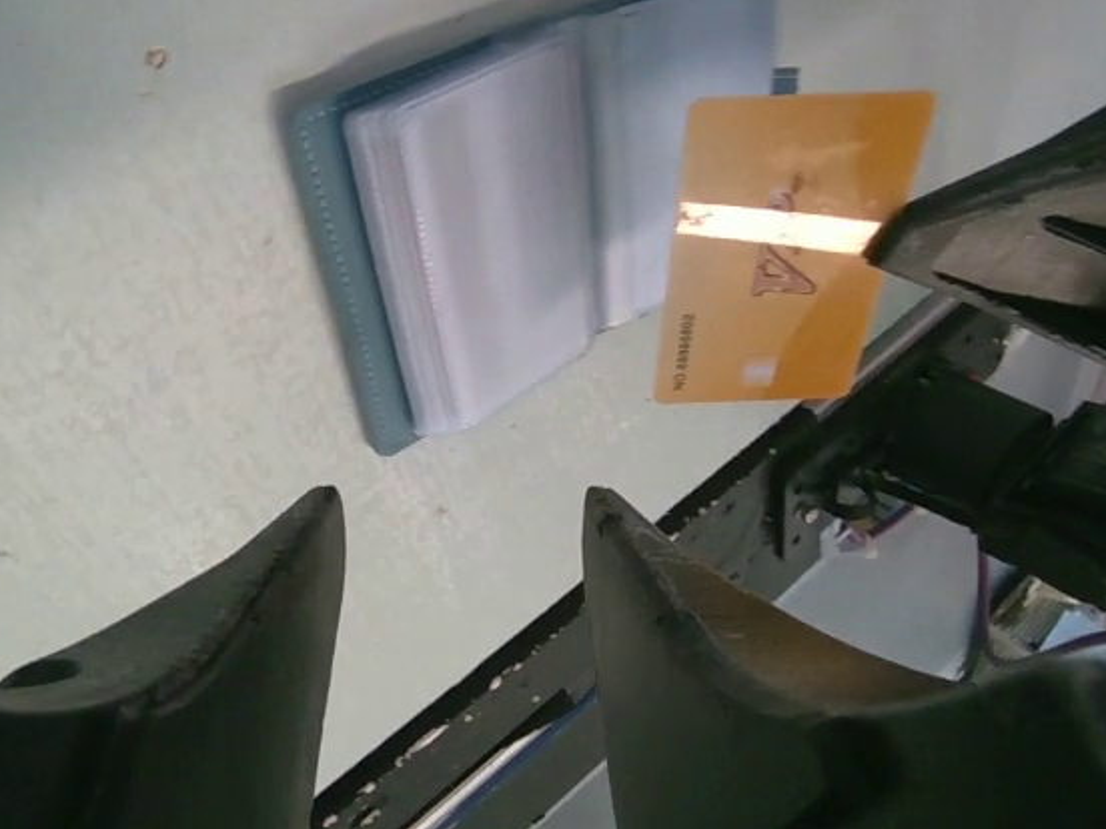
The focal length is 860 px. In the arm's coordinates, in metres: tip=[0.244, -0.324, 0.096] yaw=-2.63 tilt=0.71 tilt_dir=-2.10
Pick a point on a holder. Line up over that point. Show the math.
Holder: pixel (497, 219)
Where the gripper would land: (249, 326)
Error right in the image ≈ 0.065 m
Error up in the image ≈ 0.017 m
Image right, in the arm's axes = (cos(yaw), sin(yaw)) = (cos(-2.63), sin(-2.63)) = (-0.872, -0.490)
Image up, in the arm's axes = (-sin(yaw), cos(yaw)) = (0.490, -0.872)
Move = error right × image right + error up × image up = 0.065 × (-0.872, -0.490) + 0.017 × (0.490, -0.872) = (-0.048, -0.047) m
New position = tip + move = (0.244, -0.324) + (-0.048, -0.047) = (0.196, -0.371) m
Distance to move = √((-0.048)² + (-0.047)²) = 0.067 m
Lined up before the move (within 0.02 m)? 0.067 ≥ 0.02, so no
